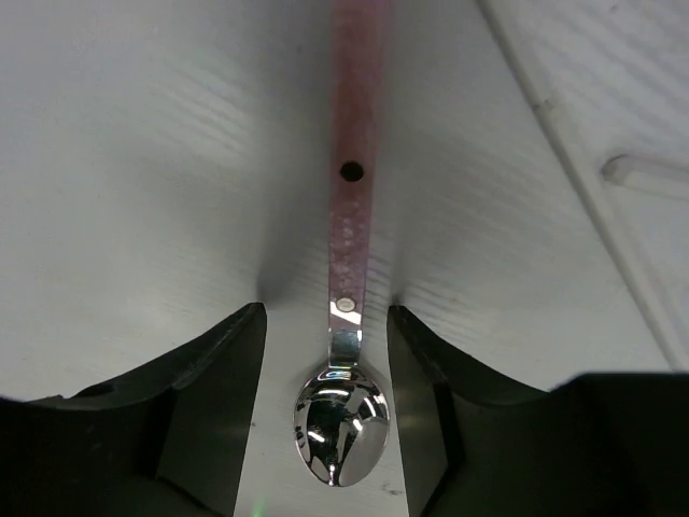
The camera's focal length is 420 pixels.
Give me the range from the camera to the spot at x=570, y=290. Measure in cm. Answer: 14.1 cm, roughly.
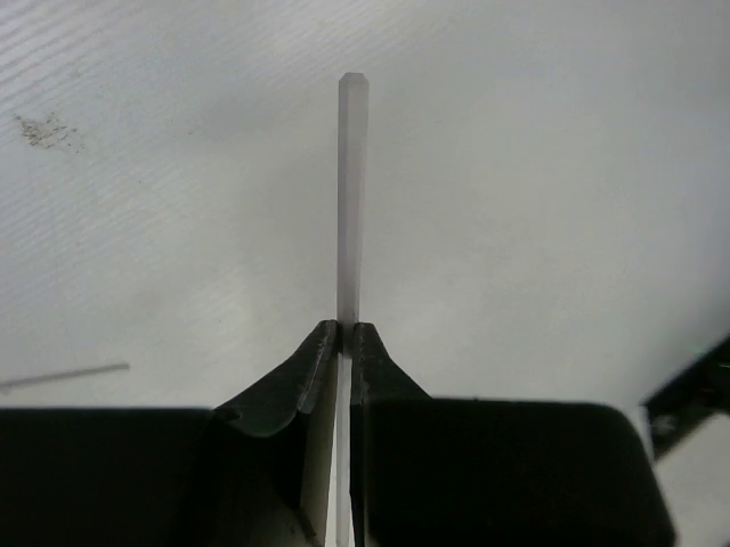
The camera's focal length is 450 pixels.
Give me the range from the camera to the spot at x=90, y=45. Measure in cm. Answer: 16.4 cm, roughly.
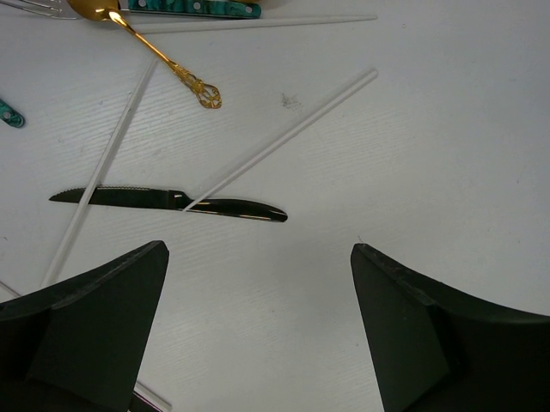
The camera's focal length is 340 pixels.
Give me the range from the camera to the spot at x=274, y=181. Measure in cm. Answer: 33.0 cm, roughly.
